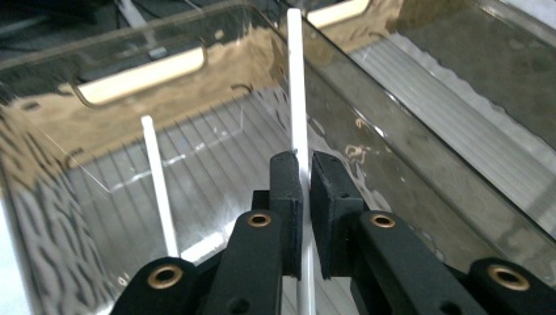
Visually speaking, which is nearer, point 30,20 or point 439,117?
point 439,117

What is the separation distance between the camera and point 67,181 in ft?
0.62

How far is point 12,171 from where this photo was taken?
121 mm

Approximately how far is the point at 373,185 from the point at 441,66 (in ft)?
0.68

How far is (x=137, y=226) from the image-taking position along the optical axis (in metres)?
0.18

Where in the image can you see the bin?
(405, 151)

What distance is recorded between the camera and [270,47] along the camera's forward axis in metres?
0.20

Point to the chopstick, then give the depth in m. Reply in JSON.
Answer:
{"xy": [297, 112], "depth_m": 0.118}

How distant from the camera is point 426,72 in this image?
294 millimetres

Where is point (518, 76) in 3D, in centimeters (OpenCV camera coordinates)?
(21.0, -7.1, 24.7)

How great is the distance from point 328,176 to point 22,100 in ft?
0.57

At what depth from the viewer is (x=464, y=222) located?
123mm

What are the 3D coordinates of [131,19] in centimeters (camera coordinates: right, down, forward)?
(-67.0, -63.6, 129.4)

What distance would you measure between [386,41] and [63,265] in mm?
338

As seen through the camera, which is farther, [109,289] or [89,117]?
[89,117]

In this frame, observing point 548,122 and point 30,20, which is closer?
point 548,122

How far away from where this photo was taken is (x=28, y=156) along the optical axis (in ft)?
0.48

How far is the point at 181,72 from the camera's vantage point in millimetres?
203

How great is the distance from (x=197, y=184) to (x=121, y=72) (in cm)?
8.6
